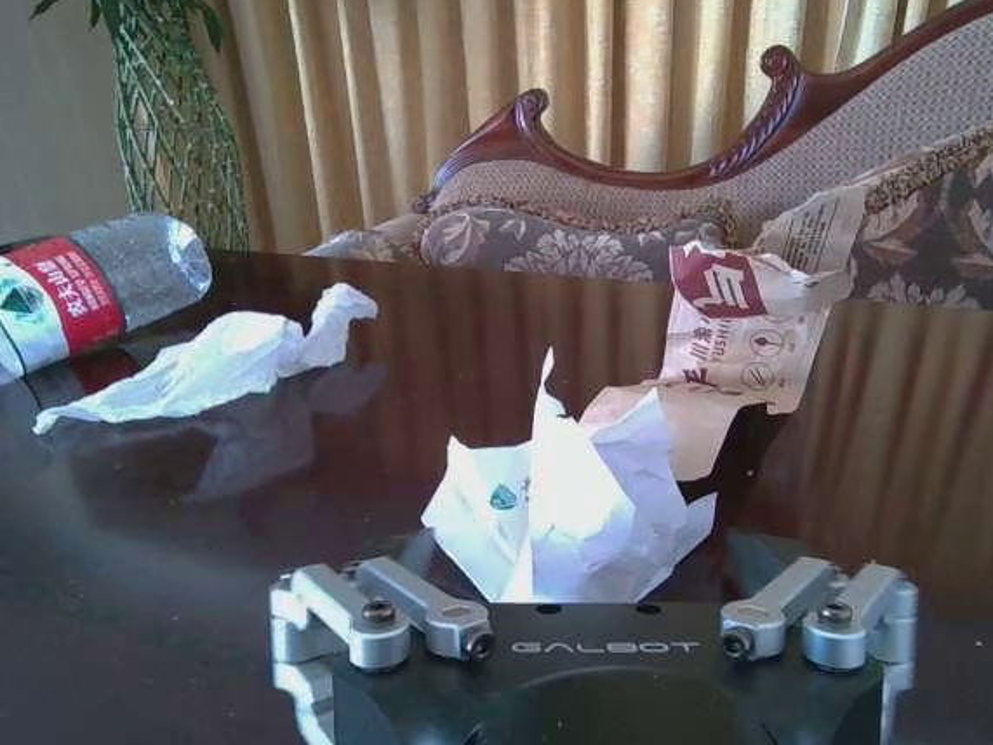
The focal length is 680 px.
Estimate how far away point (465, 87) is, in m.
2.23
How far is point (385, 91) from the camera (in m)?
2.30
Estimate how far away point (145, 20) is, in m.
1.71
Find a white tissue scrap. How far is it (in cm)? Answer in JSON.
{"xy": [237, 357], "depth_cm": 31.9}
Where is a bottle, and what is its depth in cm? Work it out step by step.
Position in the image: (79, 288)
Edge pixels: (71, 234), (111, 338)
Span in the image = sqrt((111 - 71)**2 + (338 - 234)**2) = 111 px
True span ~ 6.2 cm
Distance from the camera = focal length * true span / span in the image = 680 * 6.2 / 111 = 38.0 cm
